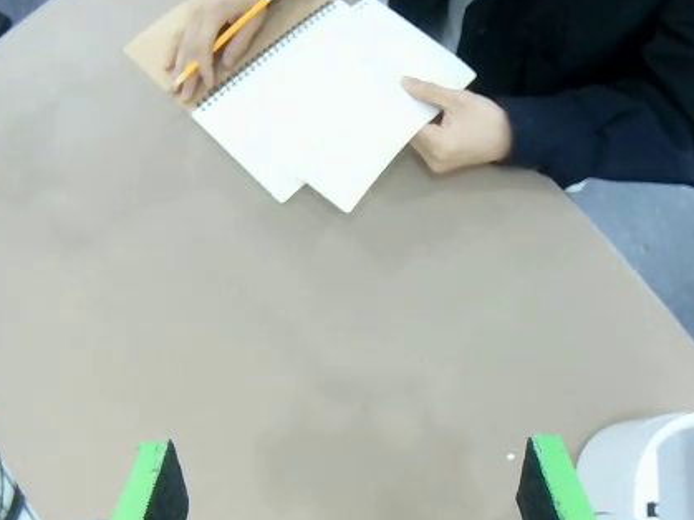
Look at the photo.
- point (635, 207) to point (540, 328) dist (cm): 118
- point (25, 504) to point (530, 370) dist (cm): 60
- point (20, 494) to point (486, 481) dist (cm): 55
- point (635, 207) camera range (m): 1.51
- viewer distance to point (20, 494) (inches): 25
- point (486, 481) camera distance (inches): 19
